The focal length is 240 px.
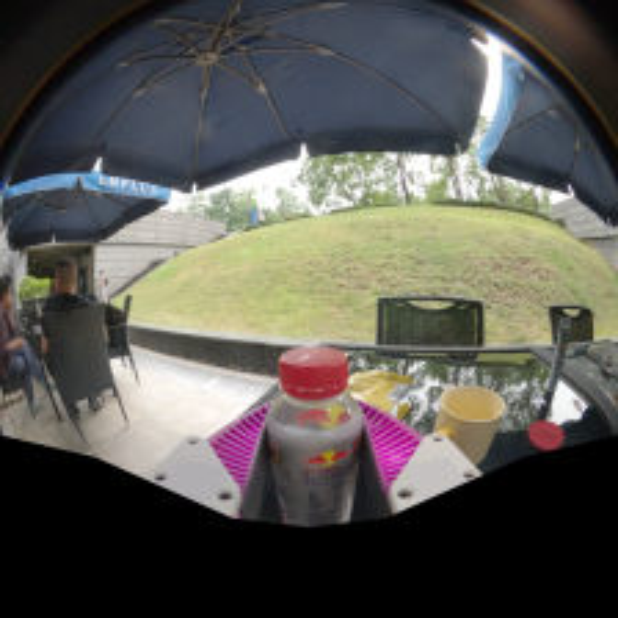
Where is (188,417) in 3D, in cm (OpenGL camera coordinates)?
(-87.3, -79.4, -146.0)

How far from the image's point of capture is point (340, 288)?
340.3 centimetres

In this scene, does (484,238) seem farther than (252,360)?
Yes

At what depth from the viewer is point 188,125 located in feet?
4.234

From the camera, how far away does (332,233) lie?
459.1cm

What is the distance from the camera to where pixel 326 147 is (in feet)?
5.084

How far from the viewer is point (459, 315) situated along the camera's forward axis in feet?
2.828

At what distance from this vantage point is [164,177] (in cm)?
170.1

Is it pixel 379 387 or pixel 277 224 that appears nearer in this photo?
pixel 379 387

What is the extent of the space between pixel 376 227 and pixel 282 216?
84.62 inches

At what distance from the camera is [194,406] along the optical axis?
5.317 feet

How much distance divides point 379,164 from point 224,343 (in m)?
4.526

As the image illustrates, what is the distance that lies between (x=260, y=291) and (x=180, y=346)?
1.608 m

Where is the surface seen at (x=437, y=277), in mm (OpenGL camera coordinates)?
(1842, 450, -3117)

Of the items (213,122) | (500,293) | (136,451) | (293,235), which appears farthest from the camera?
(293,235)

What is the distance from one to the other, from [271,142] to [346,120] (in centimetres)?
65.7

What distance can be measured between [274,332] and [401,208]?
12.544ft

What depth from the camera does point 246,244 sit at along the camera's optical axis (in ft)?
16.964

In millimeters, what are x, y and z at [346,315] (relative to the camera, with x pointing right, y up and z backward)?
(458, -91, -2985)

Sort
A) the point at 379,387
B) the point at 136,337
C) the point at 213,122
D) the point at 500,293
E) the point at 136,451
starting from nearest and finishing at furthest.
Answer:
the point at 379,387 < the point at 136,451 < the point at 213,122 < the point at 500,293 < the point at 136,337

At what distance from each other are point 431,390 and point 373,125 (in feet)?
5.852

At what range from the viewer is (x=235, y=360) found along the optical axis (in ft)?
7.654

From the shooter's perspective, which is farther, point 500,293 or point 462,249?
point 462,249
